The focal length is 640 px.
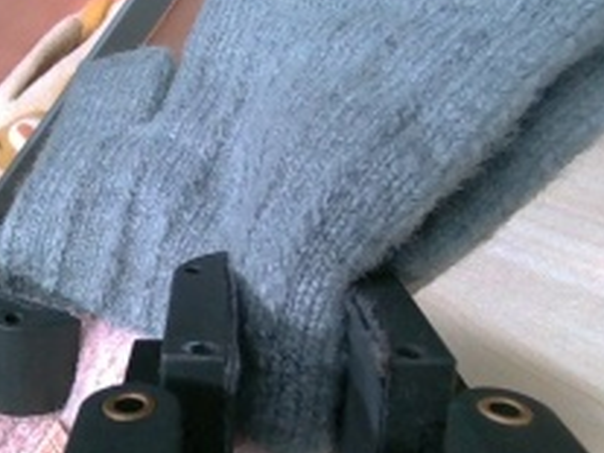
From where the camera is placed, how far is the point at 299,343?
9.2cm

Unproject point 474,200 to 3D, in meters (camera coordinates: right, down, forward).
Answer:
(0.025, -0.004, 0.100)

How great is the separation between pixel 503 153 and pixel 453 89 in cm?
1.3

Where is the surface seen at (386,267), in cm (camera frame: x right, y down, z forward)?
(1.3, 0.6, 10.0)

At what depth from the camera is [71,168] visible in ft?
0.432

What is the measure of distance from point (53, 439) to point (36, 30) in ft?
1.138

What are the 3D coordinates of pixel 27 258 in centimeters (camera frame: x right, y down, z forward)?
(-5.4, 0.6, 11.7)

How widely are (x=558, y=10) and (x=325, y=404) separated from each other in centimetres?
6.4

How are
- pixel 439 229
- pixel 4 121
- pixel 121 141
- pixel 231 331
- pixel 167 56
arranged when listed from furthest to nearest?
pixel 4 121 → pixel 167 56 → pixel 121 141 → pixel 439 229 → pixel 231 331

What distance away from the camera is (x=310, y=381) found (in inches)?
3.61

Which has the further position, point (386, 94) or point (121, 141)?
point (121, 141)

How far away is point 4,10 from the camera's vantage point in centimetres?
37.7

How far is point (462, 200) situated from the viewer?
0.100 m

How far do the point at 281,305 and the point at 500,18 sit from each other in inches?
2.04

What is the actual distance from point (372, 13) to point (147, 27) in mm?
163

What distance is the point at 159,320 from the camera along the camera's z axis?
119mm

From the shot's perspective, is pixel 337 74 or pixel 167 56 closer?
pixel 337 74

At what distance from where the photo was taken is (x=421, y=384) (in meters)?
0.074

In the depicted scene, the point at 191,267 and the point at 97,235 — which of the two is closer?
the point at 191,267

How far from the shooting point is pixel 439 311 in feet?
0.769

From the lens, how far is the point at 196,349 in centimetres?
7.3

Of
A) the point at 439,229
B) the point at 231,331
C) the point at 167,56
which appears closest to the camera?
the point at 231,331
